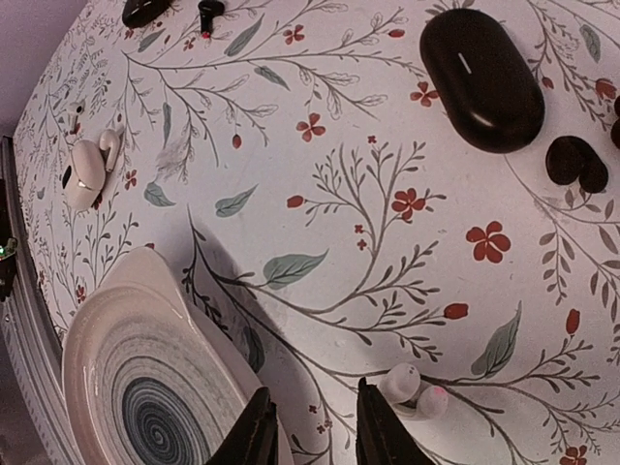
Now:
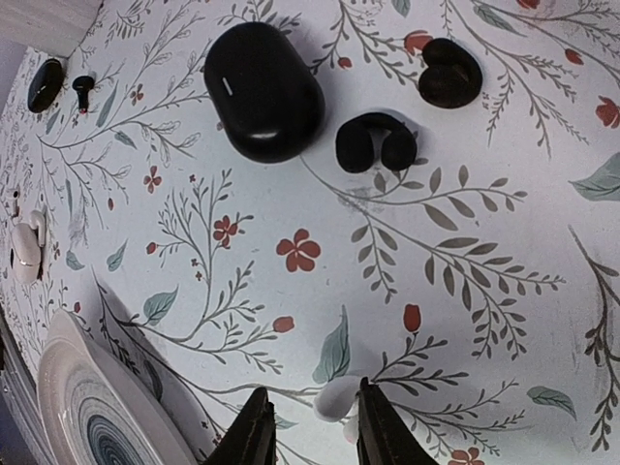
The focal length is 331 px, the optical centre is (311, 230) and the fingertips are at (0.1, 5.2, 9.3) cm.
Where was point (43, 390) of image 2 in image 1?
[75, 334]
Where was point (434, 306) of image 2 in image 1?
[590, 314]
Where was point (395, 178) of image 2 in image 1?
[581, 198]
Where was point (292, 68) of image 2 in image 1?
[523, 71]
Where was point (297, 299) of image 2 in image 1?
[478, 288]
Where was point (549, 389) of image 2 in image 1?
out of view
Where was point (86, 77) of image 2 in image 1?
[216, 1]
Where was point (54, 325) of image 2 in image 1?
[126, 264]
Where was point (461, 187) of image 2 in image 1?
out of view
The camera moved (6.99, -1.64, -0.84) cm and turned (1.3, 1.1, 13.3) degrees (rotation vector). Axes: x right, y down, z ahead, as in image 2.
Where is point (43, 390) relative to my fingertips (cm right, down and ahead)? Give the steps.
Same point in image 1: (75, 334)
Lens distortion: too large to triangulate
Depth by eye ≈ 17.9 cm
Right of the camera ≈ -21.2 cm
Down from the camera ≈ 12.7 cm
Offset = (right, down, depth) − fingertips = (-21.2, 12.7, 17.9) − (0.1, 5.2, 9.3) = (-21.3, 7.5, 8.6) cm
Between the fingers? no
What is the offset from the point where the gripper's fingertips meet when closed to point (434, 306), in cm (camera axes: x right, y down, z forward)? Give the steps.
Same point in image 1: (590, 314)
Lens distortion: too large to triangulate
Depth by eye ≈ 10.3 cm
Right of the camera ≈ 4.1 cm
Down from the camera ≈ 2.5 cm
Offset = (right, down, depth) − fingertips = (4.1, 2.5, 10.3) − (0.1, 5.2, 9.3) = (4.0, -2.7, 1.0) cm
Between the fingers? no
